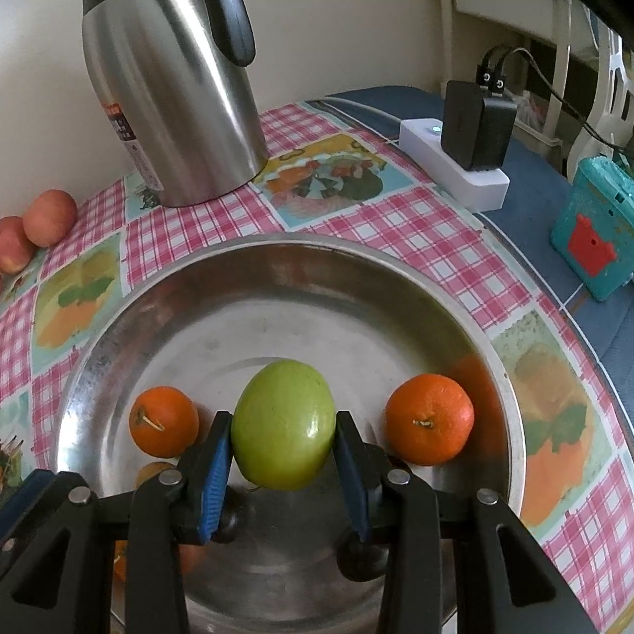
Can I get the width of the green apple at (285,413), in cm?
3.7
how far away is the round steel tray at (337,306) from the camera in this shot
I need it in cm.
16.3
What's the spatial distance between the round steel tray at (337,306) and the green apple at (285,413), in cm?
8.1
